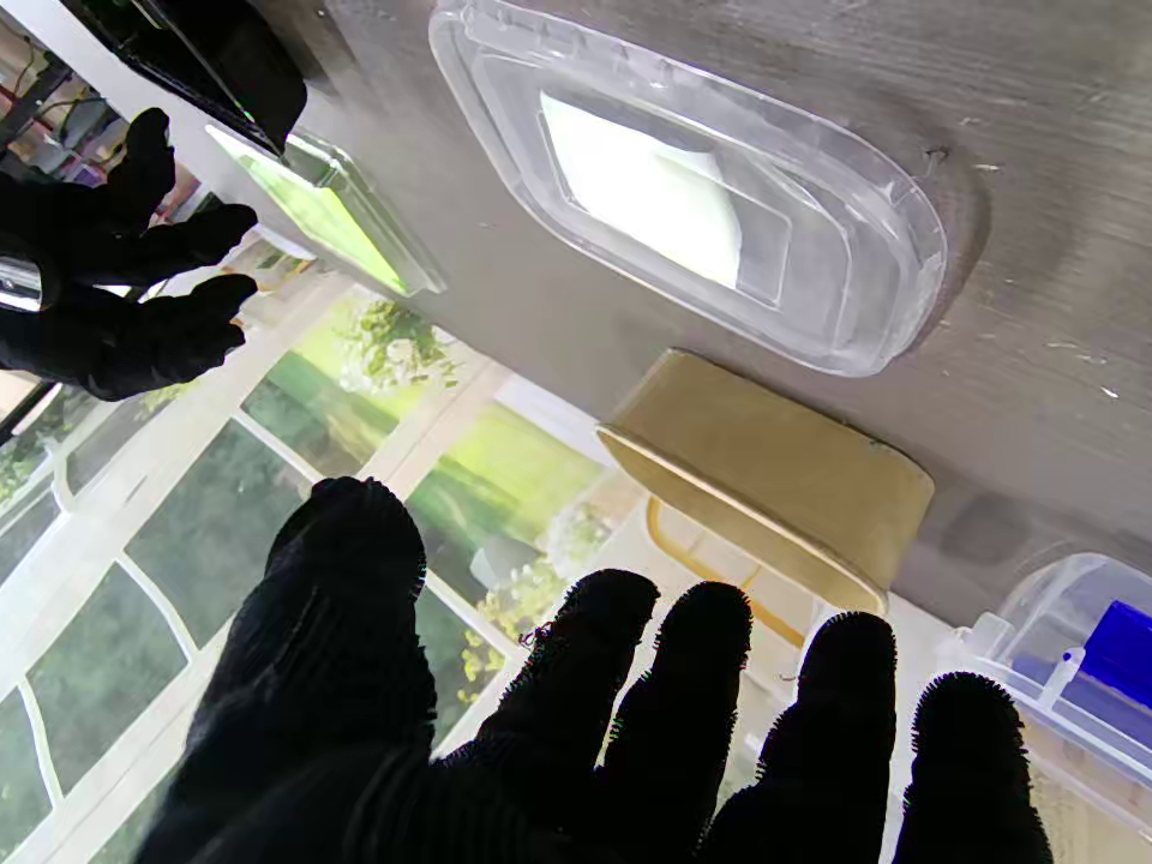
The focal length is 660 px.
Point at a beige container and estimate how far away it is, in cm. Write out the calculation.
Pixel: (798, 487)
Opposite edges: (635, 392), (905, 551)
Size in pixels = √((905 - 635)² + (551 - 392)²) = 313 px
Physical size ≈ 14.1 cm
Depth = focal length · physical size / size in pixels = 660 · 14.1 / 313 = 29.7 cm
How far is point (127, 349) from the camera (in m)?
0.260
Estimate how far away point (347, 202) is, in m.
0.445
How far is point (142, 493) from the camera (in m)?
0.792
